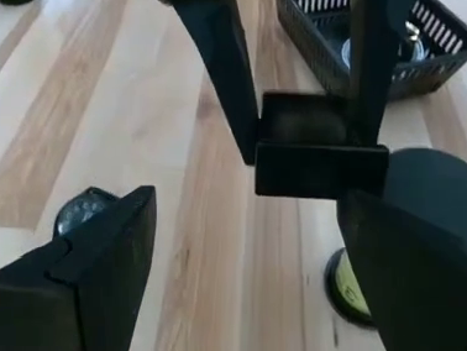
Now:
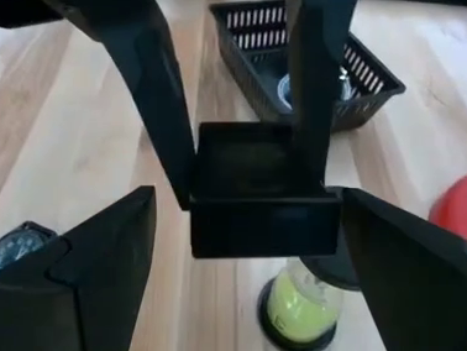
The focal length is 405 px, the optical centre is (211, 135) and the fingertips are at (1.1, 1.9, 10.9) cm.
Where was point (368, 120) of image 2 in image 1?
[444, 83]
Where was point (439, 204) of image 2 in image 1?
out of view
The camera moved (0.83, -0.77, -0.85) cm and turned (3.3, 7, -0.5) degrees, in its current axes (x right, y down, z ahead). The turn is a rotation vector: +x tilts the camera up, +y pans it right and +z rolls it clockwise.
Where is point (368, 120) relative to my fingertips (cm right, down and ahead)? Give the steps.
In image 1: (444, 83)
Lens distortion: small, but there's too little parallax to triangulate reliably
Estimated depth ≈ 34.2 cm
Right of the camera ≈ 13.4 cm
Down from the camera ≈ -1.2 cm
Offset = (right, down, depth) - fingertips = (13.4, -1.2, 34.2) - (1.1, 1.9, 10.9) = (12.3, -3.1, 23.3) cm
Would closing now pinch that exact spot? no
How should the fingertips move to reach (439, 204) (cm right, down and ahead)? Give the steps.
In image 1: out of view, so can't triangulate
Estimated depth ≈ 28.9 cm
Right of the camera ≈ 16.4 cm
Down from the camera ≈ 5.0 cm
Offset = (right, down, depth) - fingertips = (16.4, 5.0, 28.9) - (1.1, 1.9, 10.9) = (15.3, 3.1, 18.0) cm
Would closing now pinch that exact spot? no
